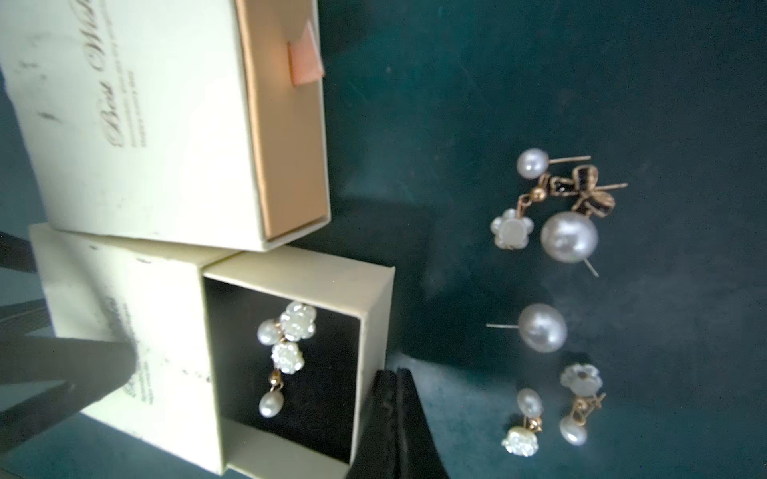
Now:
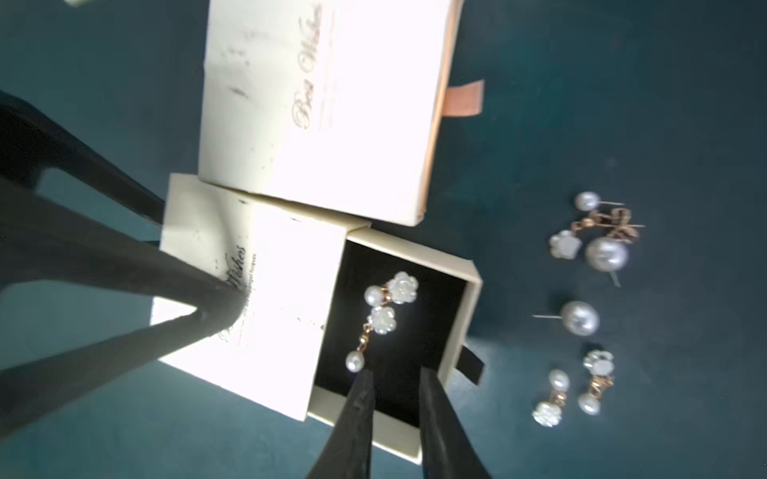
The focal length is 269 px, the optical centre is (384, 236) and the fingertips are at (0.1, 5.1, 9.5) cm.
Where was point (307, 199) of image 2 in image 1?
[154, 234]
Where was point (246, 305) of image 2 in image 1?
[137, 359]
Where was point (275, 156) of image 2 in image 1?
[107, 188]
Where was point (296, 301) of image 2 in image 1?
[175, 352]
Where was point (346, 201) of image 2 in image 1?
[191, 231]
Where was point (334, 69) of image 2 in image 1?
[125, 58]
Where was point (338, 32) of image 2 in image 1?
[112, 3]
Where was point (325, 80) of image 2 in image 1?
[120, 77]
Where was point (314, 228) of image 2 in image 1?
[165, 269]
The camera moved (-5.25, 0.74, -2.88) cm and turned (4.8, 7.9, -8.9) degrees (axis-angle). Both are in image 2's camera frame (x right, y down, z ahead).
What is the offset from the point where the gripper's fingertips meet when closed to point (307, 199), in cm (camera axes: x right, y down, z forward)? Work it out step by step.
Same point in image 1: (154, 234)
Lens distortion: small
Without the rotation = (154, 234) rotated by (-4.8, -7.9, 8.9) degrees = (84, 214)
Disparity in x = 84 - 307 = -223 px
Pixels from centre = 84 - 384 = -300 px
Depth = (focal length * move right - pixels from centre * move ahead) / disparity = (269 * (-5.25) - (-300) * (-2.88)) / (-223) = (-1412.25 - 864) / (-223) = -2276.25 / (-223) = 10.2 cm
Right of the camera = (x - centre x) * depth / focal length = (307 - 384) * 10.2 / 269 = -2.9 cm
Down from the camera = (y - centre y) * depth / focal length = (199 - 236) * 10.2 / 269 = -1.4 cm
Offset = (right, down, depth) - fingertips = (-2.9, -1.4, 10.2) - (0.1, 5.1, 9.5) = (-3.0, -6.5, 0.7) cm
If I closed now, would that point be between the fingertips? no
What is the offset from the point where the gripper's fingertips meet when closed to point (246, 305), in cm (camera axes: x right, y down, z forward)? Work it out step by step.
Same point in image 1: (137, 359)
Lens distortion: small
Without the rotation = (137, 359) rotated by (-4.8, -7.9, 8.9) degrees = (22, 359)
Disparity in x = 22 - 246 = -224 px
Pixels from centre = 22 - 384 = -362 px
Depth = (focal length * move right - pixels from centre * move ahead) / disparity = (269 * (-5.25) - (-362) * (-2.88)) / (-224) = (-1412.25 - 1042.56) / (-224) = -2454.81 / (-224) = 11.0 cm
Right of the camera ≈ -5.7 cm
Down from the camera ≈ 2.6 cm
Offset = (right, down, depth) - fingertips = (-5.7, 2.6, 11.0) - (0.1, 5.1, 9.5) = (-5.8, -2.5, 1.5) cm
If I closed now, would that point be between the fingertips? no
